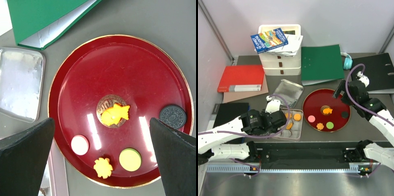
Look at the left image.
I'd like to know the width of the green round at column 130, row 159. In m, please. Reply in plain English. Something like 0.04 m.
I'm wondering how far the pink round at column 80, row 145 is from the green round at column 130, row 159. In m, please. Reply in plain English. My estimate is 0.12 m.
